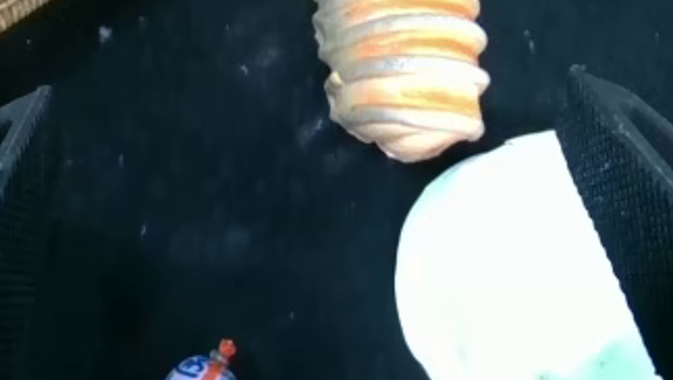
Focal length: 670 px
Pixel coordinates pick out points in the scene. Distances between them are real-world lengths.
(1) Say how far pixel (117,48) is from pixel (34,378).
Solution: Just about 12.3 cm.
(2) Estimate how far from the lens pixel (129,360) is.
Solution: Close to 22.6 cm.
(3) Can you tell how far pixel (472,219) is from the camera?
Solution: Roughly 25.5 cm from the viewpoint.
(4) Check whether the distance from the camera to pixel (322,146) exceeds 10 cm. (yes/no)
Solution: Yes.
